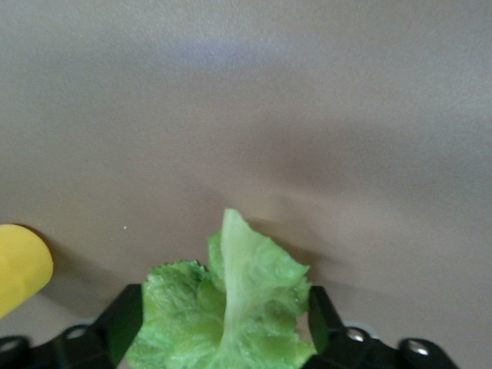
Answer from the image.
To bring the lettuce horizontally closer to the yellow squeeze bottle at [26, 261], is moving it leftward in the image the wrong way? no
If the image were rotated 90 degrees counterclockwise, would the yellow squeeze bottle at [26, 261] be above or below the lettuce? below
